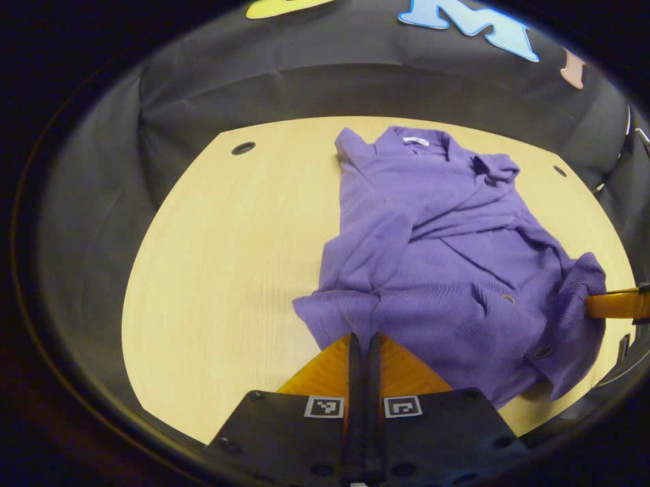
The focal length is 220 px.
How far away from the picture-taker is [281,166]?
386 mm

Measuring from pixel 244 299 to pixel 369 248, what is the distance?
0.516 ft

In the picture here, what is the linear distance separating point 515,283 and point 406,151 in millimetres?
324

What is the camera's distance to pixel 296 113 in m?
0.524

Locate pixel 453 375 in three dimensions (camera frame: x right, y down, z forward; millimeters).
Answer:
(111, 141, 138)

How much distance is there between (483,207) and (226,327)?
37.2 centimetres

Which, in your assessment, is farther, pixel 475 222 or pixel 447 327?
pixel 475 222

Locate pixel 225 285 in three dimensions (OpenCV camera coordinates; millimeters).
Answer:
(-127, 57, 248)

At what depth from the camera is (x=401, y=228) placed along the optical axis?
8.34 inches

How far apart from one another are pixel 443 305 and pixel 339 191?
23.5 centimetres

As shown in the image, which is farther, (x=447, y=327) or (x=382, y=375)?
(x=447, y=327)

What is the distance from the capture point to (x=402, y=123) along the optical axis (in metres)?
0.480

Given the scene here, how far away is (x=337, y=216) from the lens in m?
0.292

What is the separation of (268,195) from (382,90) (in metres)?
0.448

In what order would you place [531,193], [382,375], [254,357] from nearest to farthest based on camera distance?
[382,375] → [254,357] → [531,193]

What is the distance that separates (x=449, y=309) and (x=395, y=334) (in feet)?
0.189

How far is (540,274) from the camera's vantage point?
17.2 cm

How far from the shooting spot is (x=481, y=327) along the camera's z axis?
0.150 metres

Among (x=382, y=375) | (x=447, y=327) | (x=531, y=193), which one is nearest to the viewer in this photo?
(x=382, y=375)

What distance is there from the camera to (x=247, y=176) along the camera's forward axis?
37.9cm

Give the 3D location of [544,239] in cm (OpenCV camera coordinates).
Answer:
(30.7, -0.9, 18.7)

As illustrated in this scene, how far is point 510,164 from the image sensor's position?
25.2 centimetres

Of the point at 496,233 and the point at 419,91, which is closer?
the point at 496,233
